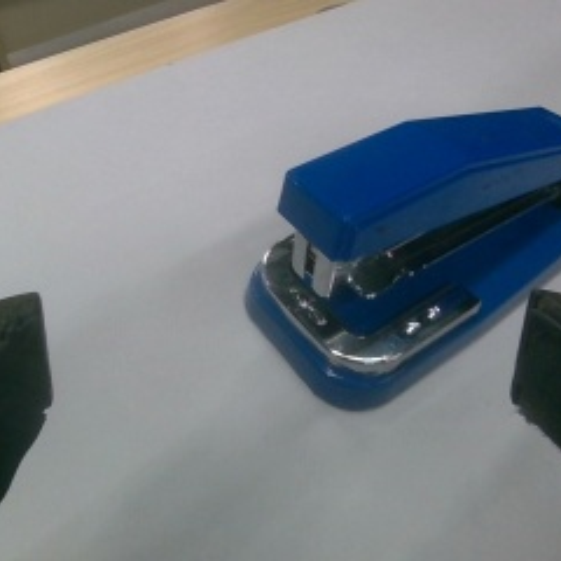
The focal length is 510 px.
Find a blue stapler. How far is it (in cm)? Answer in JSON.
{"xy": [447, 209], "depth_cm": 12.5}
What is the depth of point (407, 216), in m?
0.116
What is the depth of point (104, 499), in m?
0.127
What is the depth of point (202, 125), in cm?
23.4
